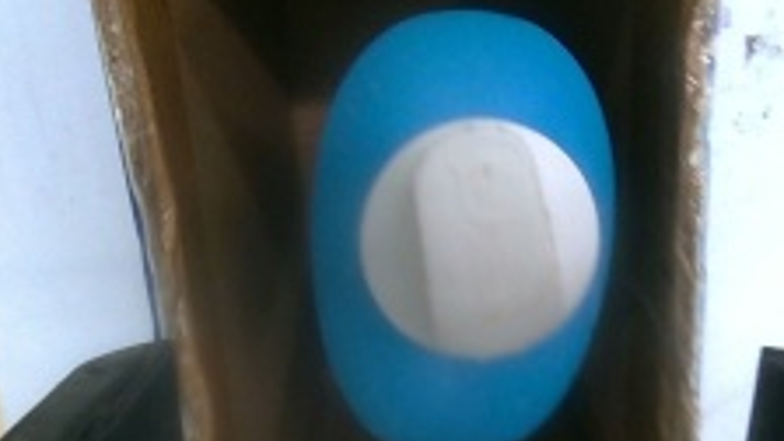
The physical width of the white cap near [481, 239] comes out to 31 mm.
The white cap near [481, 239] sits 94 mm from the camera.
